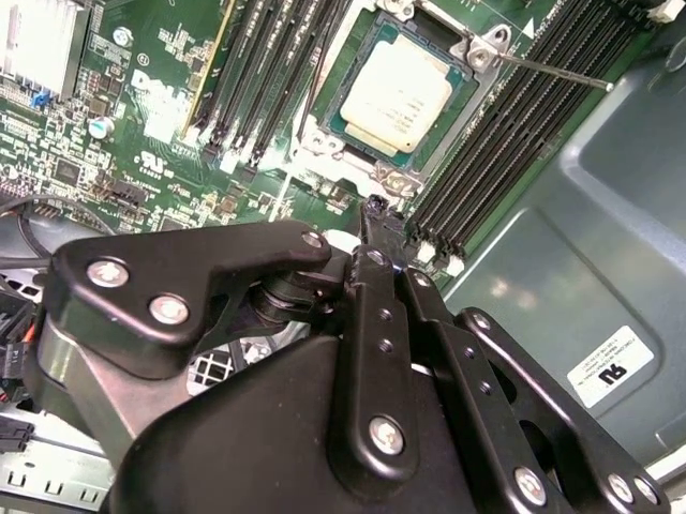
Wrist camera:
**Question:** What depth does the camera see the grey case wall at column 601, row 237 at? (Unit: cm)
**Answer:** 17.8 centimeters

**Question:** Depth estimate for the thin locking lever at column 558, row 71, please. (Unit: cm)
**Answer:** 15.3 centimeters

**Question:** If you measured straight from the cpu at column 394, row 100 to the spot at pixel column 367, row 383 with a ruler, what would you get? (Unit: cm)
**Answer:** 15.9 centimeters

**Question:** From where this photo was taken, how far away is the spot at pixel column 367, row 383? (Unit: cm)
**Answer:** 7.2 centimeters

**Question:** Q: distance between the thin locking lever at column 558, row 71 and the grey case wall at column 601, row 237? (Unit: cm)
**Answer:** 7.2 centimeters

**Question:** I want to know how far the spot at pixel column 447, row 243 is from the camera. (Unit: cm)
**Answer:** 24.2 centimeters

